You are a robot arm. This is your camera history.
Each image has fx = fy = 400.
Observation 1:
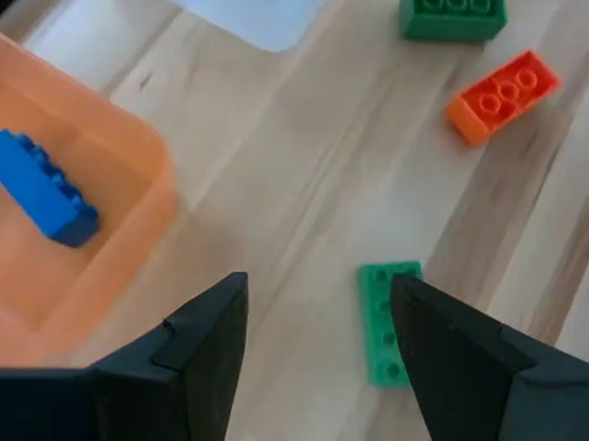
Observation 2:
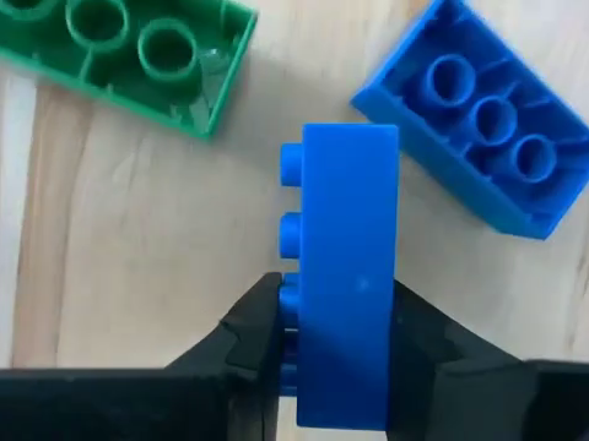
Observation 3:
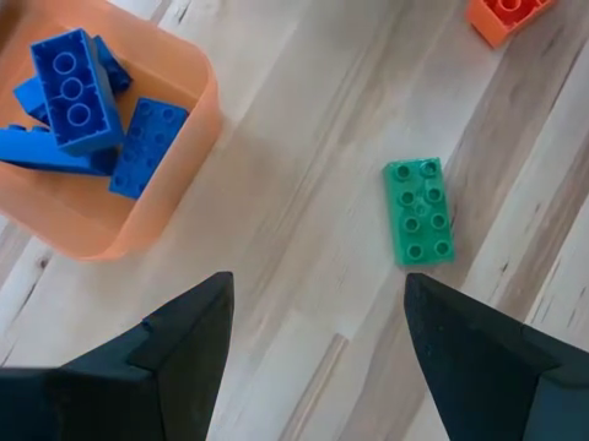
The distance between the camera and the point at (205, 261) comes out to 26.1 cm.
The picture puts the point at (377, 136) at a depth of 26.4 cm.
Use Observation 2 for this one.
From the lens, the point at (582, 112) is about 13.4 cm away.
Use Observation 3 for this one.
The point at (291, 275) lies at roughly 25.8 cm from the camera.
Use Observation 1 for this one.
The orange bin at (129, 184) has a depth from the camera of 23.6 cm.
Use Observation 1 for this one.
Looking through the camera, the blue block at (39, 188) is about 20.0 cm away.
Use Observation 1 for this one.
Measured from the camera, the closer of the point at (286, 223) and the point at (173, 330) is the point at (173, 330).
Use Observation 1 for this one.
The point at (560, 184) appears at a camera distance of 25.6 cm.
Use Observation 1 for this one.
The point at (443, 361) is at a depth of 8.0 cm.
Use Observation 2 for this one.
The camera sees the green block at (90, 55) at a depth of 8.6 cm.
